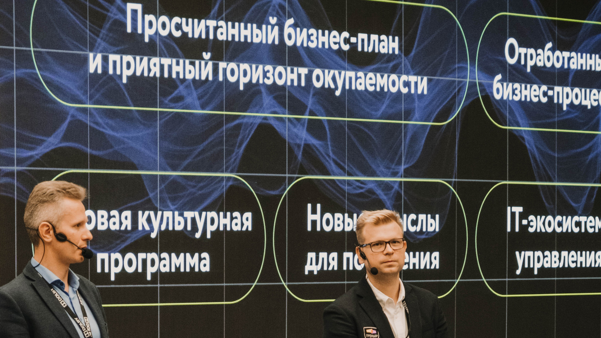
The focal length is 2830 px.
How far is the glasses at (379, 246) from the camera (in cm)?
1108.0
